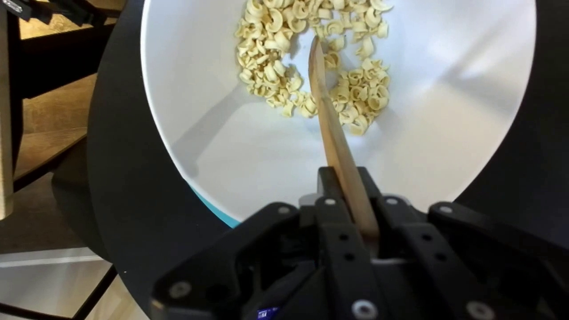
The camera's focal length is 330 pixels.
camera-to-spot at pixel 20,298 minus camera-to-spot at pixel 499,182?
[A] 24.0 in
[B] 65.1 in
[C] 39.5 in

[C] 39.5 in

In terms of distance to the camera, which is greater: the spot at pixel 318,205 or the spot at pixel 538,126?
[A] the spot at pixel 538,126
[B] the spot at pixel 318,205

[A] the spot at pixel 538,126

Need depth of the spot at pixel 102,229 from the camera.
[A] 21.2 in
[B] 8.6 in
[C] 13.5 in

[A] 21.2 in

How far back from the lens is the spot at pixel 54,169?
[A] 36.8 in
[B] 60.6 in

[A] 36.8 in

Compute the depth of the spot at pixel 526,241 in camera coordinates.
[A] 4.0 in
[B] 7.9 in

[A] 4.0 in

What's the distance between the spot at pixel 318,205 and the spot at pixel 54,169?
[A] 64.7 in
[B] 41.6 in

[B] 41.6 in

